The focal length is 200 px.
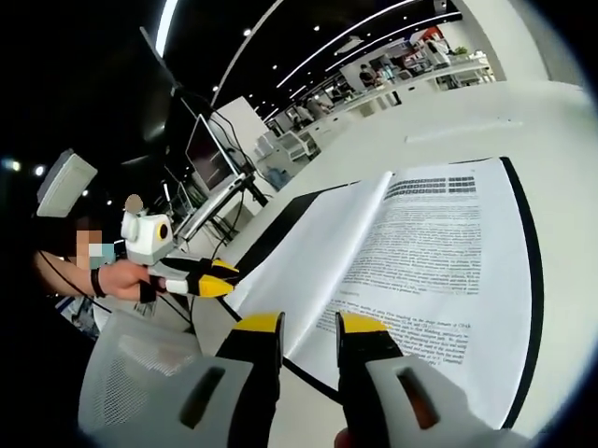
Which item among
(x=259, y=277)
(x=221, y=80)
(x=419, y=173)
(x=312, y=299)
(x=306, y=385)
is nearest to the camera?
(x=306, y=385)

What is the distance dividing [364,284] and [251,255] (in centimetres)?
28.9

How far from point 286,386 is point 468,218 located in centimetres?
23.3

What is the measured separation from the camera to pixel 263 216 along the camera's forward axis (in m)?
0.584

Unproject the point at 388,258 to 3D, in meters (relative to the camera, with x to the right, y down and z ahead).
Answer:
(0.078, 0.028, 0.177)

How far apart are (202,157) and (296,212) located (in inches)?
18.59

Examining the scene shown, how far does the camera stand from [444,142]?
284 millimetres

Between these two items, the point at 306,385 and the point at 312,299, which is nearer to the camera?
the point at 306,385

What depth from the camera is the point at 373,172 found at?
0.365 metres

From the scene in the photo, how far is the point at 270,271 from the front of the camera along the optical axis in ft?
1.000

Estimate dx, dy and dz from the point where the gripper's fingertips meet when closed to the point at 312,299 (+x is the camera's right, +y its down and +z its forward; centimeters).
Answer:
(0.2, 1.3, 7.5)

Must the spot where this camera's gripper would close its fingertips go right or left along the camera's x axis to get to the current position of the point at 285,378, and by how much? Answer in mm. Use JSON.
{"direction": "left", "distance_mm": 24}

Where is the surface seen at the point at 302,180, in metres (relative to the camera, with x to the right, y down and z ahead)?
(-0.015, -0.156, 0.622)

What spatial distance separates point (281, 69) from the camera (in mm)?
3809

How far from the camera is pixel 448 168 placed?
0.702 ft

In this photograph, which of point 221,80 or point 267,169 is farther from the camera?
point 267,169

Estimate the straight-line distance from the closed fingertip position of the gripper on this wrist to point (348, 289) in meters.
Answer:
0.064

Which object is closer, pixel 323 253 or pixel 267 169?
pixel 323 253

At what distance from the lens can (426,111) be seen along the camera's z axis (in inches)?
18.92

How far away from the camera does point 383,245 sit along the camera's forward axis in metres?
0.193

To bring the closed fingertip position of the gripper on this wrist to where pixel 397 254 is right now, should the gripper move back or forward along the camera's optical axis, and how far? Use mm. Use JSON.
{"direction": "forward", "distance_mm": 49}

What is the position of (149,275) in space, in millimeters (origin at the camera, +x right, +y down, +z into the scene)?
(-231, 69, 216)

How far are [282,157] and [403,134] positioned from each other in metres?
3.387

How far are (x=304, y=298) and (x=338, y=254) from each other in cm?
6.5

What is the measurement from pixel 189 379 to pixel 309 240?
269mm

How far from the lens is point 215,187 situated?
723 mm

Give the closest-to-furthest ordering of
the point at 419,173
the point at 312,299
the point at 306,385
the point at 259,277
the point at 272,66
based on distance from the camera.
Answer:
1. the point at 306,385
2. the point at 312,299
3. the point at 419,173
4. the point at 259,277
5. the point at 272,66
